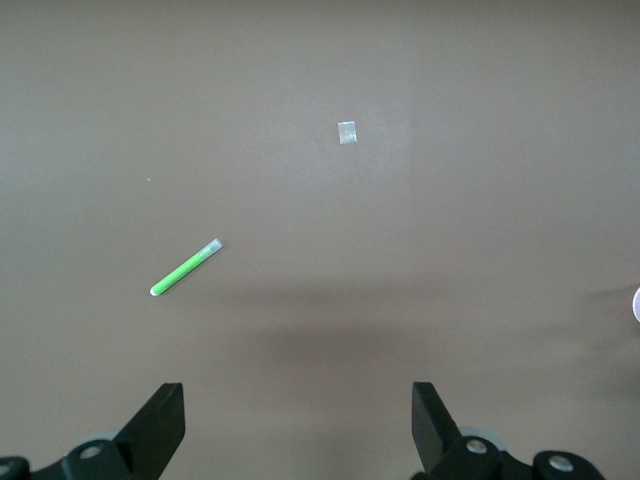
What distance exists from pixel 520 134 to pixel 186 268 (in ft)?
1.73

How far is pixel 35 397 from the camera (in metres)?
0.62

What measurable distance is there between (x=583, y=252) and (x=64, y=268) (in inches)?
31.01

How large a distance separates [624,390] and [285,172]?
61.5 centimetres

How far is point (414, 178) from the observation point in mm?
565

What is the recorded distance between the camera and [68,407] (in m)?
0.62

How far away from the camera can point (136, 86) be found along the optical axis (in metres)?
0.56

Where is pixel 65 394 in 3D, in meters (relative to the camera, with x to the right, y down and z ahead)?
(-0.416, 0.242, 0.619)

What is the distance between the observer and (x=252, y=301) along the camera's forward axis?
1.944 ft

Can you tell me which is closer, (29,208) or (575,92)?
(575,92)

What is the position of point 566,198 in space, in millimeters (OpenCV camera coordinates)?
(355, -67, 561)

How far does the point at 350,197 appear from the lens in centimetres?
57.0

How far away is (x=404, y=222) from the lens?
0.57m

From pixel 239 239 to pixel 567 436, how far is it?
595mm

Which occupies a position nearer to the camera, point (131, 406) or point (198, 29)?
point (198, 29)

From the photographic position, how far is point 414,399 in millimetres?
150

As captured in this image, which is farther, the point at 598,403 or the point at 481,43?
the point at 598,403

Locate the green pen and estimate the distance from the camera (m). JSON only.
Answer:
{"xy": [185, 268], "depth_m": 0.581}
